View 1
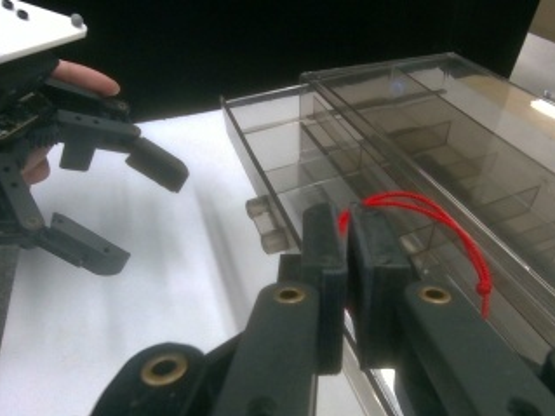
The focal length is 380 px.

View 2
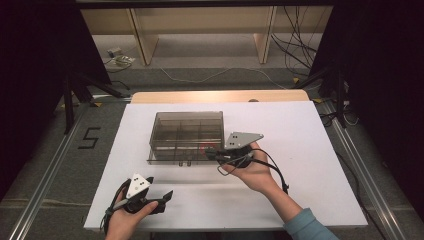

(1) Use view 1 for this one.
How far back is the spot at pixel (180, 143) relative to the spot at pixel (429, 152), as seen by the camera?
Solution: 15.4cm.
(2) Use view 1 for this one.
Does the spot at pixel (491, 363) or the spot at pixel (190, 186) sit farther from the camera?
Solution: The spot at pixel (190, 186).
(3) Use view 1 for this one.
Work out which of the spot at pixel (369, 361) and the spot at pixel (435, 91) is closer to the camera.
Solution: The spot at pixel (369, 361).
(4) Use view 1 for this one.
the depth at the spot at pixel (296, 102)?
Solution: 26.8cm.
